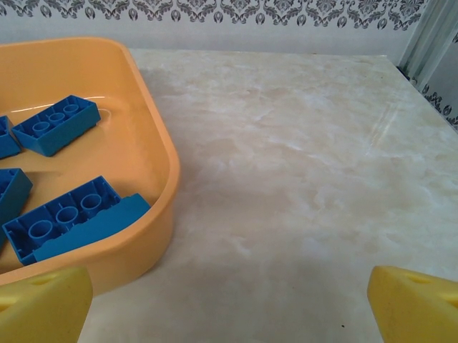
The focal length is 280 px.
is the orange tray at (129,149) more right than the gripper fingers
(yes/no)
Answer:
no
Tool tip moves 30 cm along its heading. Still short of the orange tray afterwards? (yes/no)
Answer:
no
